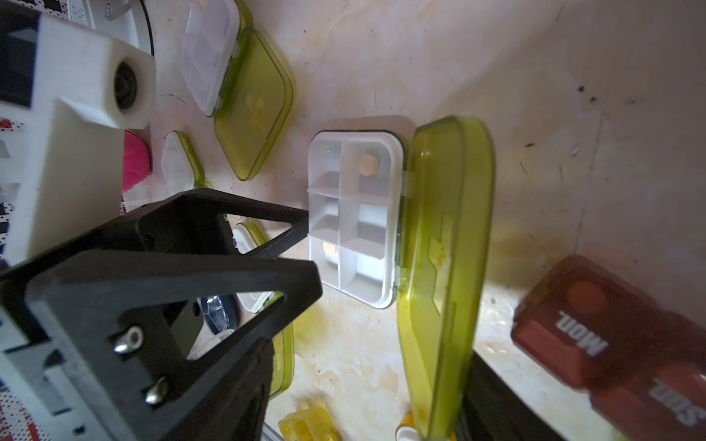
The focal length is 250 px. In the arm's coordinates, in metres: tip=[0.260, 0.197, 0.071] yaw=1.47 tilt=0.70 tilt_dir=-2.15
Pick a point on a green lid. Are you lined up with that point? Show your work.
Green lid: pixel (256, 95)
Spot straight below the gripper: (412, 303)
Gap right in the image ≈ -0.142 m
Gap up in the image ≈ 0.123 m
Image right, in the arm's axes = (cos(yaw), sin(yaw)) = (cos(1.47), sin(1.47)) = (0.101, 0.995)
Image up, in the arm's axes = (-sin(yaw), cos(yaw)) = (-0.995, 0.101)
Move = gap right × image right + gap up × image up = -0.142 × (0.101, 0.995) + 0.123 × (-0.995, 0.101) = (-0.137, -0.129) m
Goal = tip + move = (0.260, 0.197) + (-0.137, -0.129) = (0.123, 0.068) m
Distance to move = √((-0.137)² + (-0.129)²) = 0.188 m
Lined up (within 0.02 m)? 0.188 ≥ 0.02, so no
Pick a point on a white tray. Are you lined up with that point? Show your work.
White tray: pixel (354, 201)
Spot straight below the gripper: (412, 303)
Gap right in the image ≈ -0.035 m
Gap up in the image ≈ 0.051 m
Image right, in the arm's axes = (cos(yaw), sin(yaw)) = (cos(1.47), sin(1.47)) = (0.101, 0.995)
Image up, in the arm's axes = (-sin(yaw), cos(yaw)) = (-0.995, 0.101)
Move = gap right × image right + gap up × image up = -0.035 × (0.101, 0.995) + 0.051 × (-0.995, 0.101) = (-0.054, -0.030) m
Goal = tip + move = (0.260, 0.197) + (-0.054, -0.030) = (0.206, 0.167) m
Distance to move = √((-0.054)² + (-0.030)²) = 0.062 m
Lined up (within 0.02 m)? 0.062 ≥ 0.02, so no
